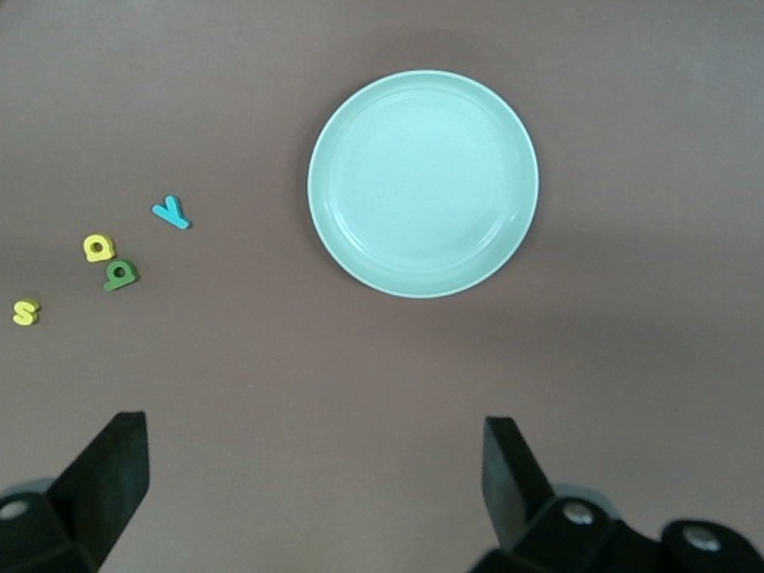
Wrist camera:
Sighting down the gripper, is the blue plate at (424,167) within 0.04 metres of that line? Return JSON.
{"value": false}
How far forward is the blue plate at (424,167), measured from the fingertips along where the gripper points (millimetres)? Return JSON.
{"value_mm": 355}
